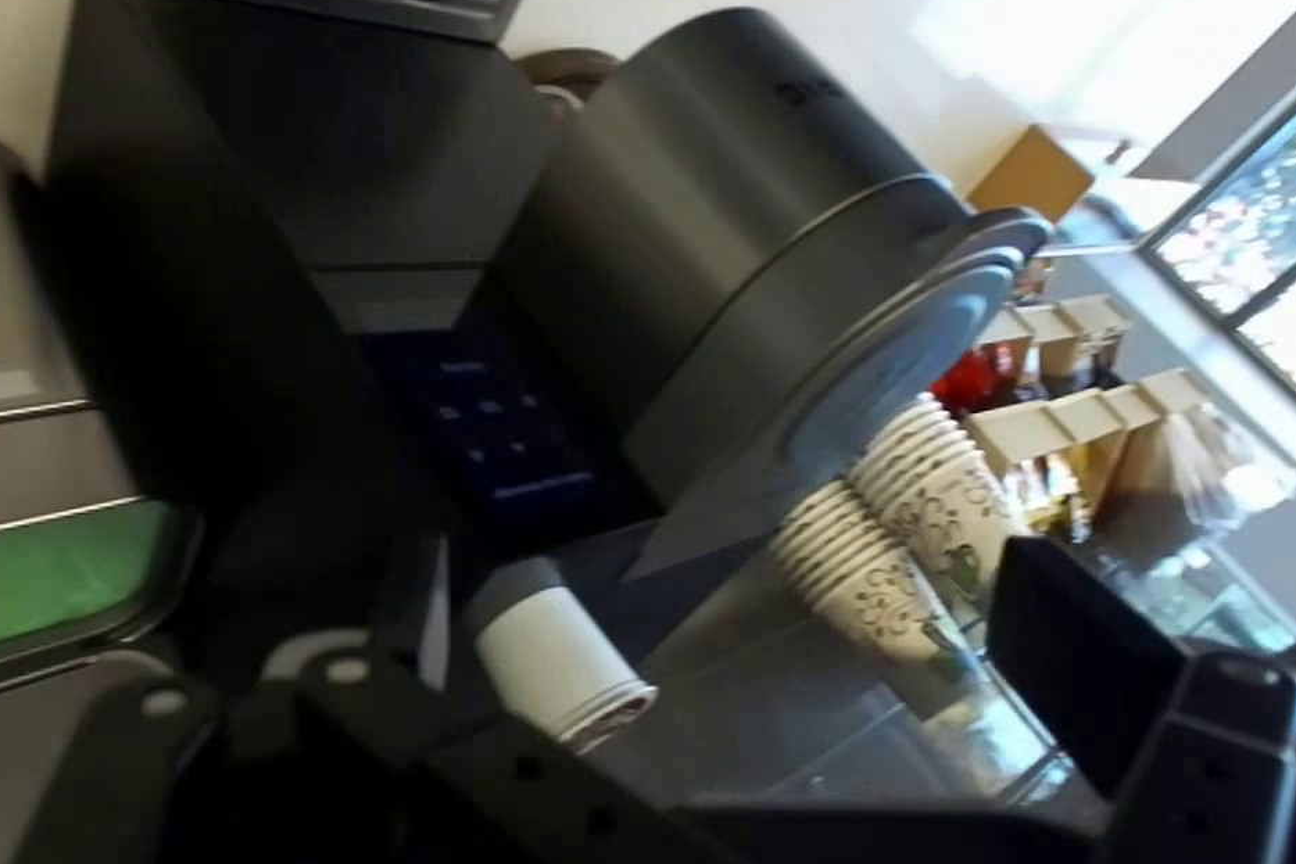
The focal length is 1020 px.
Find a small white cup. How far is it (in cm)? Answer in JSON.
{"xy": [558, 651], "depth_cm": 32.2}
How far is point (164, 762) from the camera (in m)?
0.10
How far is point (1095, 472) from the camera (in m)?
0.99
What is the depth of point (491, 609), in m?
0.33
